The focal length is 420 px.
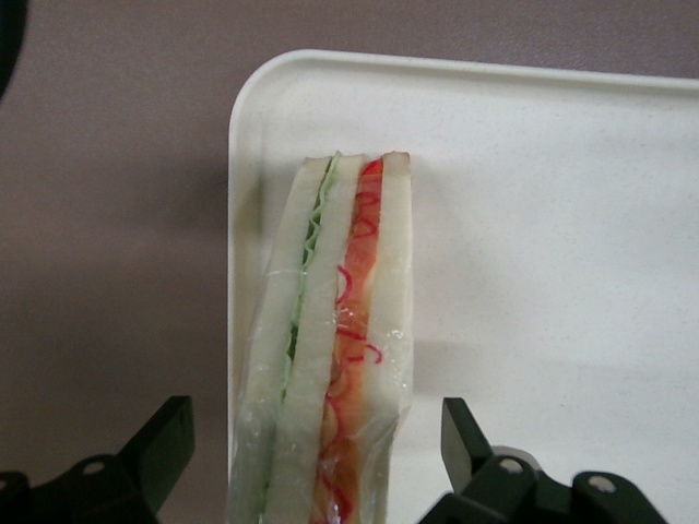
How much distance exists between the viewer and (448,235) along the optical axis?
0.186 m

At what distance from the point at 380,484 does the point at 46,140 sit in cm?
21.5

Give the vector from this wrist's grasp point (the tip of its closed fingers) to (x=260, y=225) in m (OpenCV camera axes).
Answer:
(-0.030, -0.072, 0.033)

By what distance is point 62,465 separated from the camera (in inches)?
10.37

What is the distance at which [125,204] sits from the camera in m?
0.206

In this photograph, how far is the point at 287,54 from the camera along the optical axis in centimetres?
16.6

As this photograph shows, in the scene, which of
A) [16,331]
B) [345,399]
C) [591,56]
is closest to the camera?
[345,399]

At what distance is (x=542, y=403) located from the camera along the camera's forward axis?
202 millimetres

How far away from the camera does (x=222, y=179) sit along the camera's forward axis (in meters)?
0.196

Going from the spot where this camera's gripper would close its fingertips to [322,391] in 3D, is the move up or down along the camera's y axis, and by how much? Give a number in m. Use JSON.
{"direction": "up", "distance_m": 0.019}

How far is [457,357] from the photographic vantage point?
20.2 centimetres

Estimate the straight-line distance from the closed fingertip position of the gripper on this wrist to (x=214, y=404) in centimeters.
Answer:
9.7

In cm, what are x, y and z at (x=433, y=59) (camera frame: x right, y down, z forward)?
(3.1, -8.0, 16.1)

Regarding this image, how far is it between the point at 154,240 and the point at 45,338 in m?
0.096

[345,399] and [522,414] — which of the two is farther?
[522,414]

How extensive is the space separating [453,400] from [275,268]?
0.242 ft

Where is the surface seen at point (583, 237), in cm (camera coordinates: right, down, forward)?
(9.8, -1.3, 17.9)

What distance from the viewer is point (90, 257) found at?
218 millimetres

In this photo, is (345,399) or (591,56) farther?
(591,56)

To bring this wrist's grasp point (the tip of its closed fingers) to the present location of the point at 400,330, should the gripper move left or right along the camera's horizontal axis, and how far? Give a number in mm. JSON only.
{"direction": "right", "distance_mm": 26}

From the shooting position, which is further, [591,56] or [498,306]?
[498,306]

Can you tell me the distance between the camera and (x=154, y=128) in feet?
0.635

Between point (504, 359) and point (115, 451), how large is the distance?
0.231 metres

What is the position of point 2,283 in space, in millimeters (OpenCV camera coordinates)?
(-192, 9, 231)

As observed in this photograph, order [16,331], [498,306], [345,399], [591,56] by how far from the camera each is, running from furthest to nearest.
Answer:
[16,331] → [498,306] → [591,56] → [345,399]

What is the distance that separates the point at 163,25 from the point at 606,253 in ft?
0.699

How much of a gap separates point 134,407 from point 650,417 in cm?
26.8
